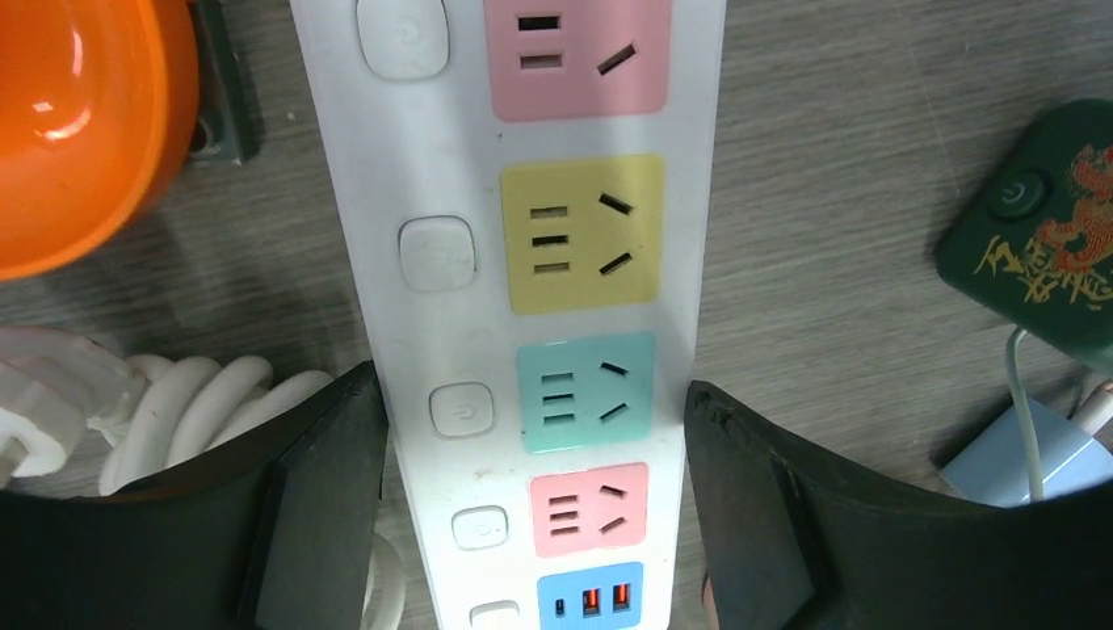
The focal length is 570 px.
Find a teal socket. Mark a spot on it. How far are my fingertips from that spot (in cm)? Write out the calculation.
Where the fingertips would meet: at (544, 386), depth ≈ 14.9 cm
Teal socket: at (586, 391), depth ≈ 12.6 cm
Ahead = object depth - fingertip depth = 12.6 - 14.9 = -2.3 cm
Right of the fingertips ≈ 1.0 cm
Down from the fingertips ≈ -0.2 cm
Straight-line distance = √(ahead² + right² + down²) = √((-2.3)² + 1.0² + (-0.2)²) = 2.5 cm
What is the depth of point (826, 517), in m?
0.065
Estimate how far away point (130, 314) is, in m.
0.147
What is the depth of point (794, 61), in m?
0.139
